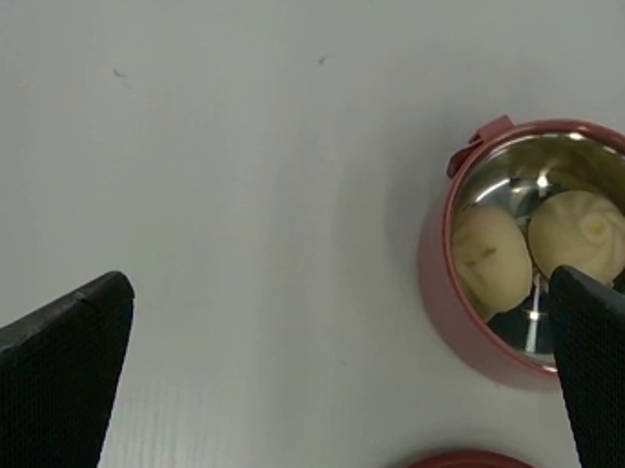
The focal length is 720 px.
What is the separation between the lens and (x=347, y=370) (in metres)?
0.41

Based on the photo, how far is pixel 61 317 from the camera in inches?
4.59

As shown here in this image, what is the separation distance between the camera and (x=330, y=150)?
0.45 m

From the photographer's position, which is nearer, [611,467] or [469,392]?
[611,467]

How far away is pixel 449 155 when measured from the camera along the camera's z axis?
45.1 centimetres

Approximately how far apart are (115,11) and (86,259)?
0.17 meters

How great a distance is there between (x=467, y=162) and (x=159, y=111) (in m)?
0.20

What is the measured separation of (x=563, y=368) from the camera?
135 mm

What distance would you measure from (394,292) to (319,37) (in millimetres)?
177

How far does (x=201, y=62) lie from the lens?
459 millimetres

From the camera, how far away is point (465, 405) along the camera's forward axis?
1.340ft

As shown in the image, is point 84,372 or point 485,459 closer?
point 84,372

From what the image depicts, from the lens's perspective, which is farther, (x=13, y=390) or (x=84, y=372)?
(x=84, y=372)

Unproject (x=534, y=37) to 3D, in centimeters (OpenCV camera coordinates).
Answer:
(15.3, -13.6, 47.9)

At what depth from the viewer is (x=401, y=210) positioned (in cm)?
43.8

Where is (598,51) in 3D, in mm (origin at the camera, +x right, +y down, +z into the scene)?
(198, -126, 479)

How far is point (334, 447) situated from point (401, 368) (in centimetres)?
5.7

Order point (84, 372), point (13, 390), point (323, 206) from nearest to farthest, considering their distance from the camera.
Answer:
point (13, 390)
point (84, 372)
point (323, 206)

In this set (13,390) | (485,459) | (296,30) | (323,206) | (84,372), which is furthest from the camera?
(296,30)

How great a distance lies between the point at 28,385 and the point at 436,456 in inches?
12.72

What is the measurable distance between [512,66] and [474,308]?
0.19m

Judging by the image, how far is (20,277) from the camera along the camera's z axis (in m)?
0.41

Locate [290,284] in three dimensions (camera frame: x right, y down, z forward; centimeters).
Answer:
(-1.2, 2.9, 42.2)
